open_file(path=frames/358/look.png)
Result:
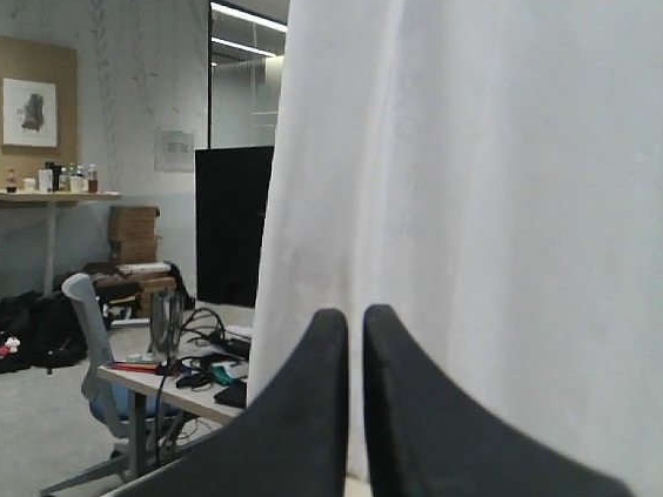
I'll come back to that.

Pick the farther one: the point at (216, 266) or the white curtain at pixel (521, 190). the point at (216, 266)
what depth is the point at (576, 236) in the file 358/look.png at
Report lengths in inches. about 29.1 inches
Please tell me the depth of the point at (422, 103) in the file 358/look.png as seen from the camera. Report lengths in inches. about 32.9 inches
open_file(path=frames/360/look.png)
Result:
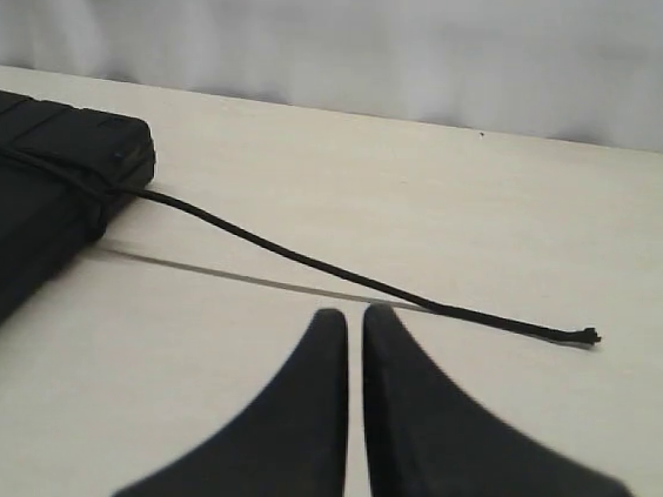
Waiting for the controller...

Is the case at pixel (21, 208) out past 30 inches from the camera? no
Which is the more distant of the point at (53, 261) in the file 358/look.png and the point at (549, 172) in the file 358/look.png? the point at (53, 261) in the file 358/look.png
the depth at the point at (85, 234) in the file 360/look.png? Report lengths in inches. about 16.7 inches
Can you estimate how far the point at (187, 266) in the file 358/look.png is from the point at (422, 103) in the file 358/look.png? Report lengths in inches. about 180.6 inches
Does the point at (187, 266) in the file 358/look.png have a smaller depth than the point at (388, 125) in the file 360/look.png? no
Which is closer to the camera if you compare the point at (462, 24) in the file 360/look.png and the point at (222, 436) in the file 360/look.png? the point at (222, 436) in the file 360/look.png
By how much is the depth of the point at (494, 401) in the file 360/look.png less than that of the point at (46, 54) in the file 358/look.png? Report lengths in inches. 152.1 inches
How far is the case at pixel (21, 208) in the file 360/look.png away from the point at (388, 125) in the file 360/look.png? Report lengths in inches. about 17.3 inches
